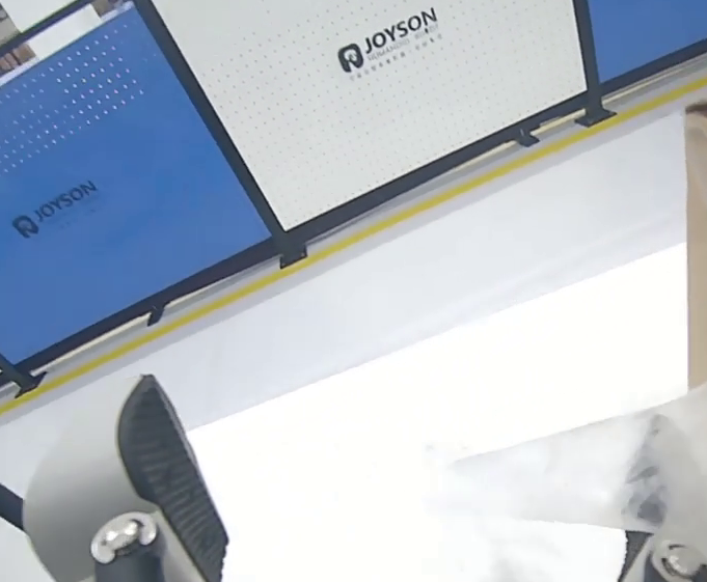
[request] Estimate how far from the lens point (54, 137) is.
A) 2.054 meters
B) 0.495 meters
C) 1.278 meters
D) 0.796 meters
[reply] A)
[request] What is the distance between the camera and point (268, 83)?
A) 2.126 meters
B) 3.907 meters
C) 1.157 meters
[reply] A)
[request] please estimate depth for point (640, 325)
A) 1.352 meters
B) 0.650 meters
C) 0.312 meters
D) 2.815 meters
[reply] C)
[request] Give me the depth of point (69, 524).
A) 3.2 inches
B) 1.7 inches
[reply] A)
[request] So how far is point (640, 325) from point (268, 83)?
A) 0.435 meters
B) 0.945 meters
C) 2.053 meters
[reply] C)
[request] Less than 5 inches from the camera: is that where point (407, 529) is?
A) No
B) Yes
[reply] A)
